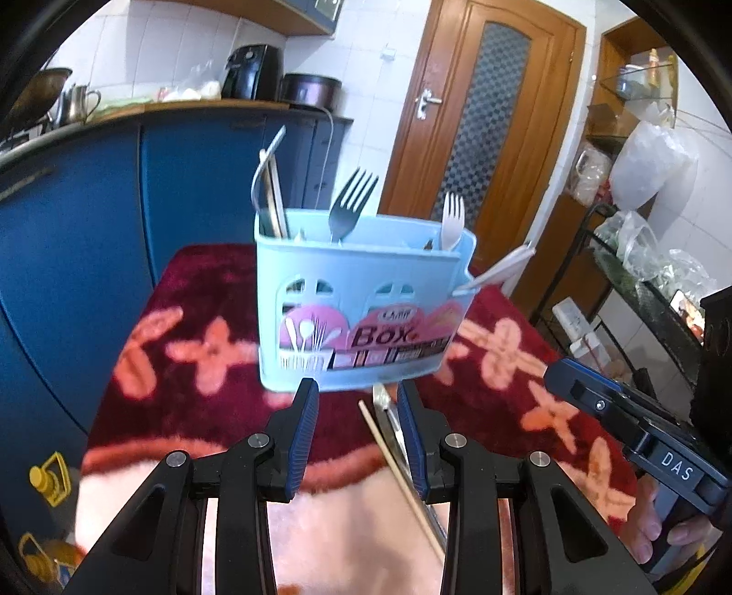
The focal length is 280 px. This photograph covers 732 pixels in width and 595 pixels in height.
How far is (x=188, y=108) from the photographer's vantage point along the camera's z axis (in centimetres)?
41.1

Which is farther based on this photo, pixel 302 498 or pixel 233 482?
pixel 302 498

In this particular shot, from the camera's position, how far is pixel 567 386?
0.120 m

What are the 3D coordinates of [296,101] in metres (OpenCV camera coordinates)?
(-0.306, -1.019, 1.059)

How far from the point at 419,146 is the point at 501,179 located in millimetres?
479

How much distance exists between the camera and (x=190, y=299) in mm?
304

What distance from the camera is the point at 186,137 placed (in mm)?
469

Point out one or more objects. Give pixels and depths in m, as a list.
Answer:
- pale blue utensil box [362,316]: 0.203 m
- wooden door [485,128]: 1.132 m
- white utensil [499,270]: 0.212 m
- tabletop [192,284]: 0.326 m

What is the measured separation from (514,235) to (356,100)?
1.175m

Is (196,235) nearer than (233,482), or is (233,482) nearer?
(233,482)

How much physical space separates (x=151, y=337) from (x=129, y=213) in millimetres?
390

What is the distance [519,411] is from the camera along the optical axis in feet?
0.848

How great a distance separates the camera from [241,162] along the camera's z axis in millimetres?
716

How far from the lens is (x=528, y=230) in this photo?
136.1cm

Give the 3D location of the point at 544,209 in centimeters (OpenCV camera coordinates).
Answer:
(102.2, -57.5, 125.3)

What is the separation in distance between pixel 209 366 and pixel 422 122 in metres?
1.483

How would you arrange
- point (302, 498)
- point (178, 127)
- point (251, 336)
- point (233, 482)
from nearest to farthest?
point (233, 482) → point (302, 498) → point (251, 336) → point (178, 127)

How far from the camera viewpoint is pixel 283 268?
0.557 ft
